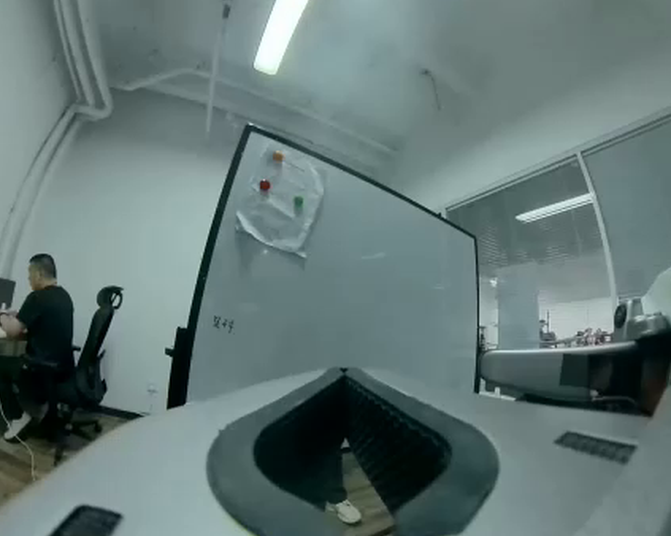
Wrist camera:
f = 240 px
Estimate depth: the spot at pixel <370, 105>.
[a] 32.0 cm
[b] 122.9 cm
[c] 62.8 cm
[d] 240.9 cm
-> [d]
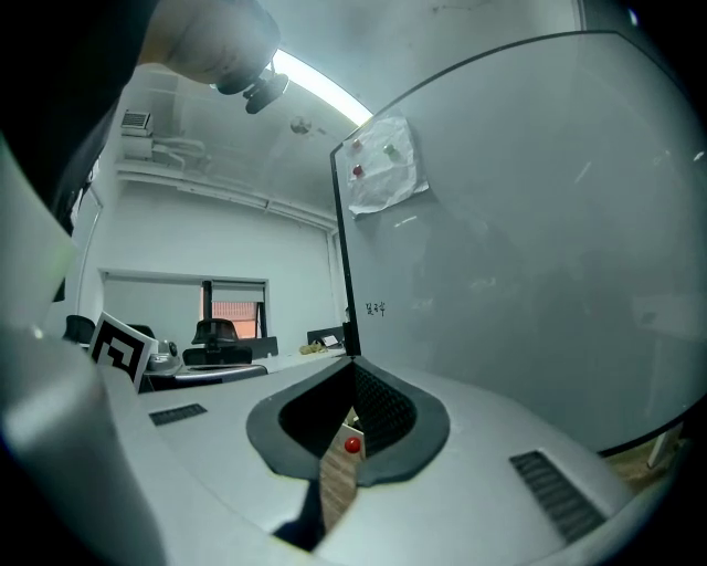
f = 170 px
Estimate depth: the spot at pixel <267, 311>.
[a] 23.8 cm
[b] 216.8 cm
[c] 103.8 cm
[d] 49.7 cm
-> [b]
